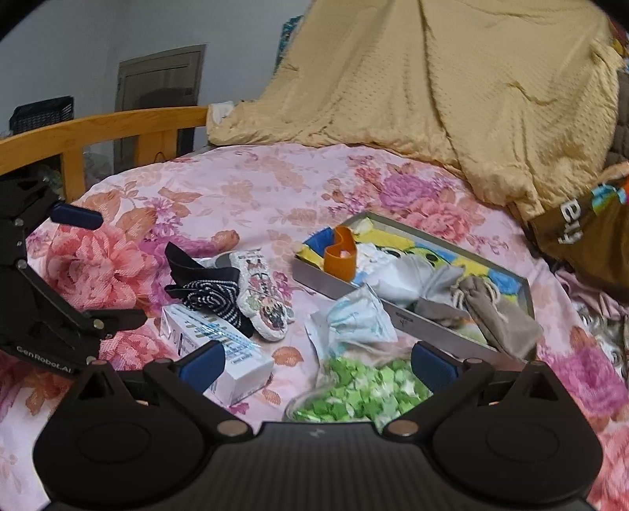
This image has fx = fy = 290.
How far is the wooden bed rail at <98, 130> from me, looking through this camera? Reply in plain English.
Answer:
It's about 0.387m away.
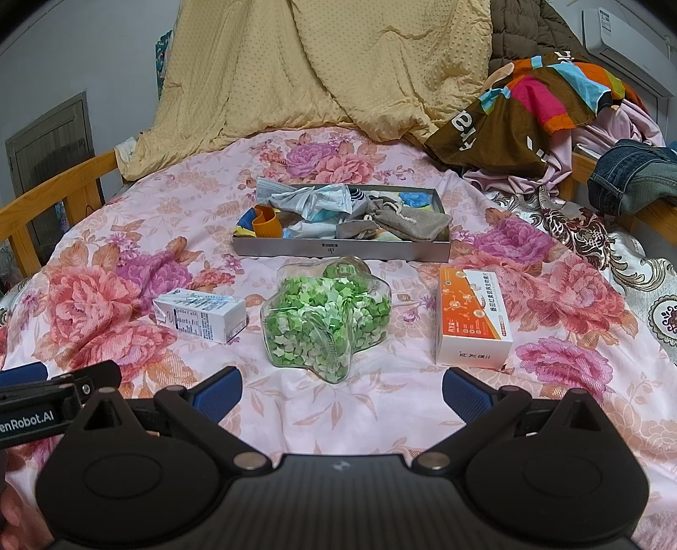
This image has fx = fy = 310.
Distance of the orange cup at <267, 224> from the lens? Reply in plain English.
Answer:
Estimated at 0.481m.
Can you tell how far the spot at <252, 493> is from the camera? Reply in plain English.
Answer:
Close to 0.046m.
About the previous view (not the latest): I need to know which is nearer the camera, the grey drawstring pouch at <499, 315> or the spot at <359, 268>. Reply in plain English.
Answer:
The grey drawstring pouch at <499, 315>, by the look of it.
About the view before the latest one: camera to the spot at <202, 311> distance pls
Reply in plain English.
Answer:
Its depth is about 0.275m.
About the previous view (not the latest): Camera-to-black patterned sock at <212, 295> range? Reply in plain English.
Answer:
The depth is 0.258m.
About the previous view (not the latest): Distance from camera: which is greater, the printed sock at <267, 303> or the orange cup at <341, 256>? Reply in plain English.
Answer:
That would be the orange cup.
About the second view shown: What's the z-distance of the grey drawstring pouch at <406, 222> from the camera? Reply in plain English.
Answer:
Close to 0.459m.
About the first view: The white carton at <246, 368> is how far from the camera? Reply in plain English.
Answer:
It's about 0.225m away.
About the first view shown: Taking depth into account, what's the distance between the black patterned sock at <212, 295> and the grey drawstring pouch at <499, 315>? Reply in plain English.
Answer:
Roughly 0.332m in a straight line.
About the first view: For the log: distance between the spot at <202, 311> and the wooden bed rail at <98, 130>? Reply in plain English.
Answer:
About 0.446m apart.
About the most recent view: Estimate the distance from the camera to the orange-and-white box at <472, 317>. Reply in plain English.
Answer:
Depth: 0.311m.
